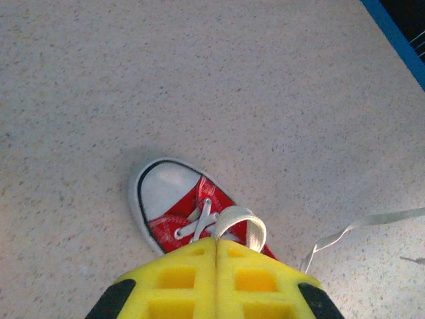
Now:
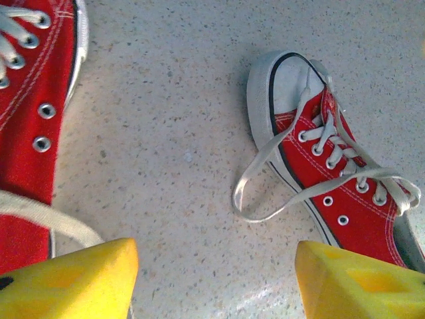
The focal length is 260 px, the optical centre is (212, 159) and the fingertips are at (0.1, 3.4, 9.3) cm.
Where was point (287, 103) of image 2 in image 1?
[158, 208]
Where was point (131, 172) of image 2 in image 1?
[27, 300]
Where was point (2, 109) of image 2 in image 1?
out of view
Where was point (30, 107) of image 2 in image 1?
out of view
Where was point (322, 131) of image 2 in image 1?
[196, 225]
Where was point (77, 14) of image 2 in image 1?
out of view
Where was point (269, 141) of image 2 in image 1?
[152, 243]
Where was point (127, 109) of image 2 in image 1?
[21, 242]
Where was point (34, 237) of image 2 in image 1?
out of view
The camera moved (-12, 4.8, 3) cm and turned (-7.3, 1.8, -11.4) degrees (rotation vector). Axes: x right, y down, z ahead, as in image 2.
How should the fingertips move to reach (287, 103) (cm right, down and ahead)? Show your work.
Match in image 1: (158, 208)
Lens distortion: small
Corrected for the turn = (158, 208) rotated by (7.3, -1.8, 11.4) degrees = (145, 162)
Disparity in x = 145 - 287 = -142 px
Pixels from centre = 145 - 212 = -67 px
Depth = (focal length · move right - pixels from centre · move ahead) / disparity = (260 · (-12) - (-67) · 3) / (-142) = (-3120 - (-201)) / (-142) = -2919 / (-142) = 20.6 cm
Right of the camera = (x - centre x) · depth / focal length = (287 - 212) · 20.6 / 260 = 5.9 cm
Down from the camera = (y - centre y) · depth / focal length = (103 - 159) · 20.6 / 260 = -4.4 cm
Offset = (right, down, depth) - fingertips = (5.9, -4.4, 20.6) - (0.1, 3.4, 9.3) = (5.8, -7.8, 11.3) cm
Between the fingers? no
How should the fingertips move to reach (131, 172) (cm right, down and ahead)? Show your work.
Match in image 1: (27, 300)
Lens distortion: small
Corrected for the turn = (27, 300) rotated by (7.3, -1.8, 11.4) degrees = (3, 225)
Disparity in x = 3 - 131 = -128 px
Pixels from centre = 3 - 212 = -209 px
Depth = (focal length · move right - pixels from centre · move ahead) / disparity = (260 · (-12) - (-209) · 3) / (-128) = (-3120 - (-627)) / (-128) = -2493 / (-128) = 19.5 cm
Right of the camera = (x - centre x) · depth / focal length = (131 - 212) · 19.5 / 260 = -6.1 cm
Down from the camera = (y - centre y) · depth / focal length = (172 - 159) · 19.5 / 260 = 1.0 cm
Offset = (right, down, depth) - fingertips = (-6.1, 1.0, 19.5) - (0.1, 3.4, 9.3) = (-6.2, -2.4, 10.2) cm
Between the fingers? no
